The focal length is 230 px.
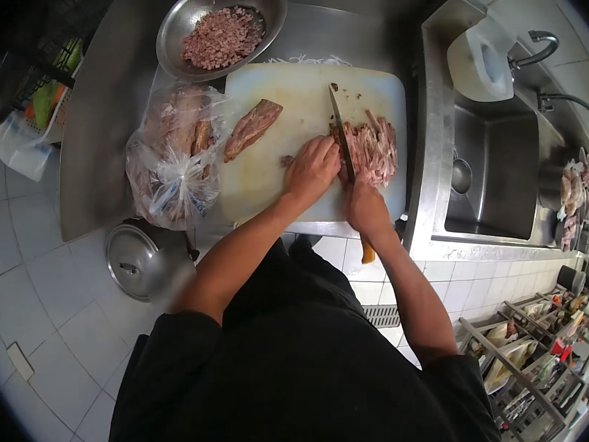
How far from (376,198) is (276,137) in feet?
0.740

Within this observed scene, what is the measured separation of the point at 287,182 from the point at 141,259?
2.604 ft

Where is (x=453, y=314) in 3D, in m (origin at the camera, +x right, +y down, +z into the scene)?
(1.316, 0.775, 1.408)

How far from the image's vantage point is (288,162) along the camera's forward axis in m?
0.433

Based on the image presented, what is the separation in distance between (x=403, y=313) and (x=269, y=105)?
430 millimetres

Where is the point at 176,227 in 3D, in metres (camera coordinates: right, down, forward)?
(-0.222, 0.011, 0.383)

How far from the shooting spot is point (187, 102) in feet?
1.161

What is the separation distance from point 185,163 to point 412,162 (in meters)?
0.448

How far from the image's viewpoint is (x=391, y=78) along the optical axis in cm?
40.0

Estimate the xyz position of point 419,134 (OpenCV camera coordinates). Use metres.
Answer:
(0.256, -0.180, 0.390)

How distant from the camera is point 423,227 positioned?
1.339 feet

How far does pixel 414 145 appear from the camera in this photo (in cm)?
41.4

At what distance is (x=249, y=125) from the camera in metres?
0.382

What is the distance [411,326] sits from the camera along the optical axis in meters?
0.295

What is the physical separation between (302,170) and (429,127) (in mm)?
274

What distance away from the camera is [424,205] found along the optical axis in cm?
39.9

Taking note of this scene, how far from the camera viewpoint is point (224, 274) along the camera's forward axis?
0.950ft
